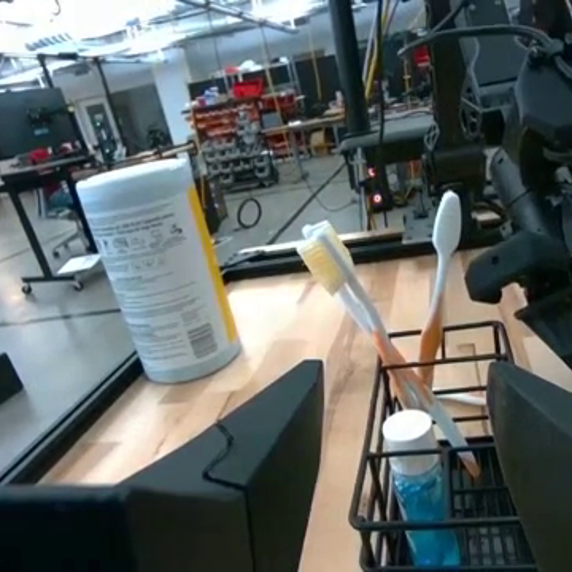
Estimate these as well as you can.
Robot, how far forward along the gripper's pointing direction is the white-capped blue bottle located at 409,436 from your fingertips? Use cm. To be level with the white-capped blue bottle located at 409,436, the gripper must still advance 10.2 cm.
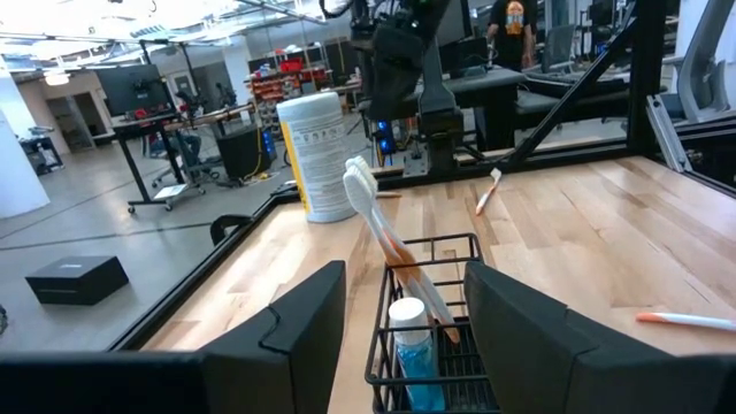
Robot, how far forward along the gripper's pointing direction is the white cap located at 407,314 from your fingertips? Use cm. To be level with the white cap located at 407,314, the gripper must still advance 10.3 cm.
